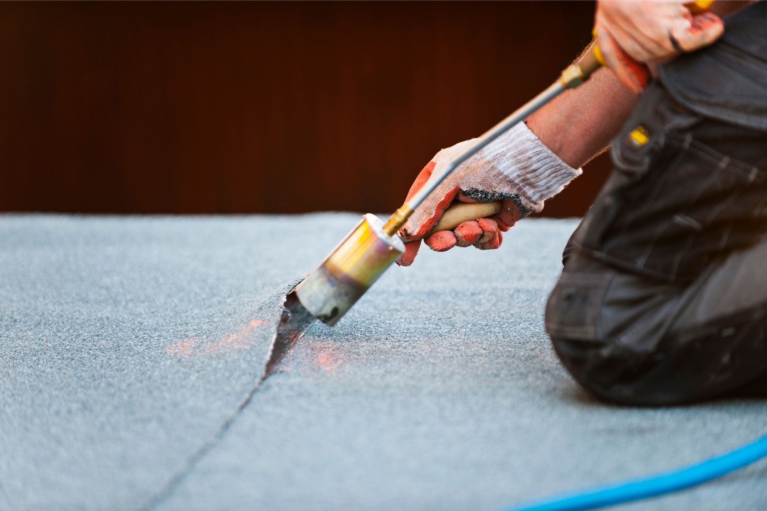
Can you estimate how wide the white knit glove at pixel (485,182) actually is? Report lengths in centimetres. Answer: Around 9.8 centimeters across.
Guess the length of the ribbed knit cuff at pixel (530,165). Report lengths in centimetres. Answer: It comes to about 8.3 centimeters.
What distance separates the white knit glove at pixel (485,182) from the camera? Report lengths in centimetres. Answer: 95.1 centimeters, roughly.
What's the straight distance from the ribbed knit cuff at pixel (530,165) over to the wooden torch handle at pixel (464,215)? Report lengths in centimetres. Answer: Best guess: 8.3 centimeters.
